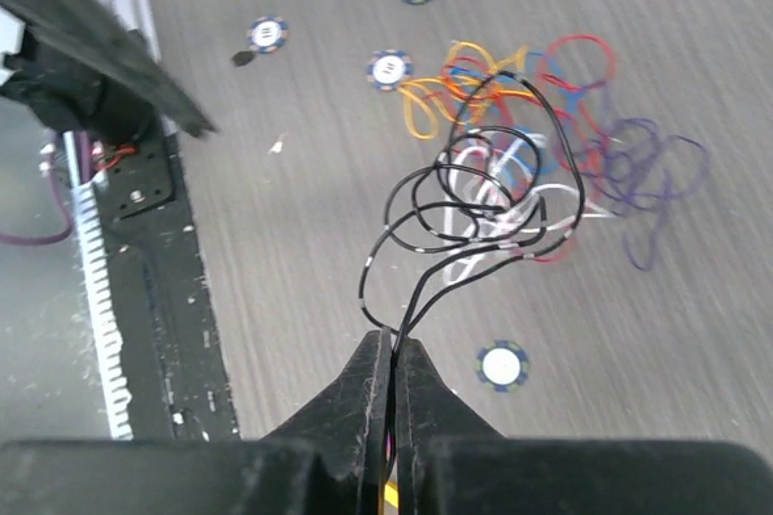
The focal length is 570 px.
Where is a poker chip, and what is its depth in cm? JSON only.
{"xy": [504, 359], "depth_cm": 44.7}
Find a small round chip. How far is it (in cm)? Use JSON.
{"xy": [267, 34], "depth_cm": 55.8}
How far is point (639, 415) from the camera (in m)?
0.418
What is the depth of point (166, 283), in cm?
54.0
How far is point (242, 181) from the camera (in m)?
0.539
